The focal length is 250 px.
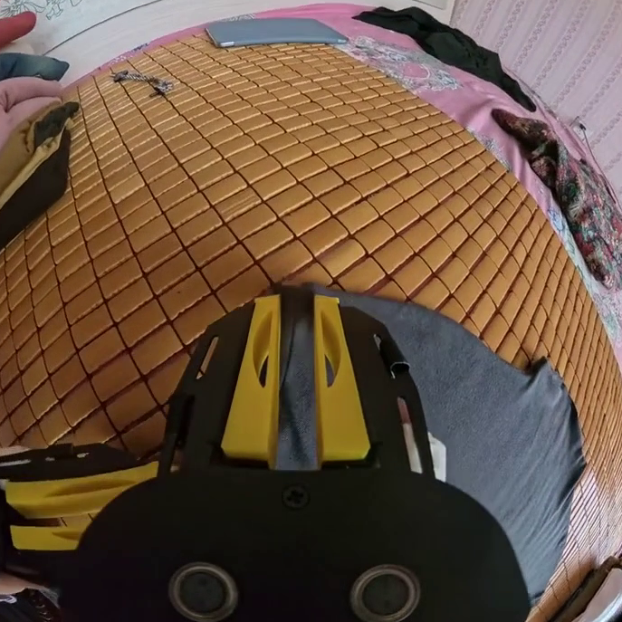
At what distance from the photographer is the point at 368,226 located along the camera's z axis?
6.80 inches

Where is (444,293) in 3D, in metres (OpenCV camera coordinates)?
(0.097, -0.012, 0.168)

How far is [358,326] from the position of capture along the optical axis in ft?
0.313

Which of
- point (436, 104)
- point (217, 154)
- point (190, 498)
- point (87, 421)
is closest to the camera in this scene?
point (190, 498)

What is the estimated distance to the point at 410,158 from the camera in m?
0.203

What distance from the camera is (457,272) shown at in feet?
0.576

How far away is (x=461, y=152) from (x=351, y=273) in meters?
0.222

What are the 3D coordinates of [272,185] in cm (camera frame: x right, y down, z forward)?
(-2.7, -9.2, 17.1)

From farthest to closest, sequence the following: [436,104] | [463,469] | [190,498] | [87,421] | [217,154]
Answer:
[436,104]
[217,154]
[463,469]
[87,421]
[190,498]

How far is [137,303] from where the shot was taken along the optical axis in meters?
0.134

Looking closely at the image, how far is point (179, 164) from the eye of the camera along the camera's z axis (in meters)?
0.165

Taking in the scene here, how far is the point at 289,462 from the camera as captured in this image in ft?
0.412

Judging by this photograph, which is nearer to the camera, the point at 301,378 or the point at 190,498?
the point at 190,498

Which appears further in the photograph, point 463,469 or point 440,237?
point 440,237

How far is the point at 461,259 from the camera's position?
0.590 feet

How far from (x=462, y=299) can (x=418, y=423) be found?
138 mm

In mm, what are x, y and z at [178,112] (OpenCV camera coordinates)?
(-130, -196, 182)

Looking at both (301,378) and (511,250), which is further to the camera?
(511,250)

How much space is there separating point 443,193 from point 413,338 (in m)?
0.142

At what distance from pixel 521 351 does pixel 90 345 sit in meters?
0.317

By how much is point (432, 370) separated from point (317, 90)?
0.300 metres

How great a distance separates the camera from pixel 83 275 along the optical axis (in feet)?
0.430
